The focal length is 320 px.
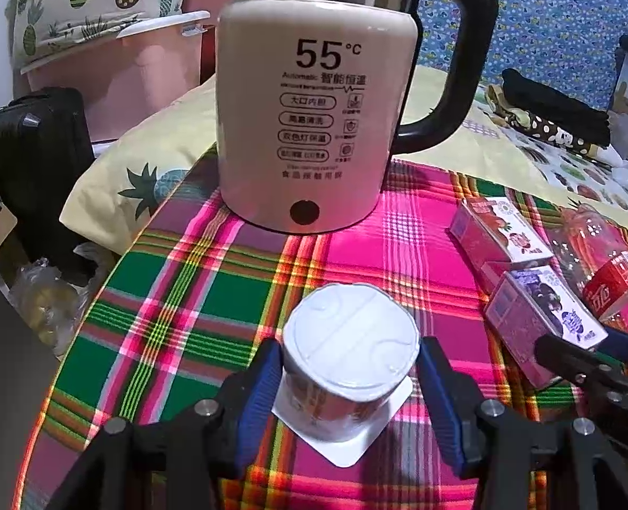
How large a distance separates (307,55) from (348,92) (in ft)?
0.106

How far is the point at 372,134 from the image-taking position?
0.648ft

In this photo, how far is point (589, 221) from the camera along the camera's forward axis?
0.943 feet

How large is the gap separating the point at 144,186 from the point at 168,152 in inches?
2.43

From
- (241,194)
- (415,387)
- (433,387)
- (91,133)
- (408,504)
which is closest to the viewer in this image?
(433,387)

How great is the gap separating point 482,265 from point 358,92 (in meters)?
0.145

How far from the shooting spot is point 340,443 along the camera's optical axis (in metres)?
0.132

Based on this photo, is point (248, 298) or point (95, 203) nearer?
point (248, 298)

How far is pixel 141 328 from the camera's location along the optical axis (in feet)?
0.537

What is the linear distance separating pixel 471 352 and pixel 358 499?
0.357ft

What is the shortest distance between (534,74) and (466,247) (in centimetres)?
126.2

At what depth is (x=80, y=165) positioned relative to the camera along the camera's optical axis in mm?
577

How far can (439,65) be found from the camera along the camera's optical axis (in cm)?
102.5

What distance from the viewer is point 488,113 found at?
84.6 centimetres

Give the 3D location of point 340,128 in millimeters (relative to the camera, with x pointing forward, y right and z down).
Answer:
(181, 14, -75)

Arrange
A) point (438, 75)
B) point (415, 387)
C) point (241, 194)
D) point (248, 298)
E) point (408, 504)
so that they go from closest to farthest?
point (408, 504) → point (415, 387) → point (248, 298) → point (241, 194) → point (438, 75)

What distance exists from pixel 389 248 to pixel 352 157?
0.234ft

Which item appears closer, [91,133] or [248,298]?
[248,298]

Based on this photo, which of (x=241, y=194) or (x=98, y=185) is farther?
(x=98, y=185)

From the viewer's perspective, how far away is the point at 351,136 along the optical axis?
0.188 m

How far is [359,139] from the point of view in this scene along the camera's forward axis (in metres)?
0.192

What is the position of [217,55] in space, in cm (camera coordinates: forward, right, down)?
(17.1, -6.4, -12.6)

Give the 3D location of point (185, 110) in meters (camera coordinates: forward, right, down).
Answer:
(0.564, -0.261, -0.285)
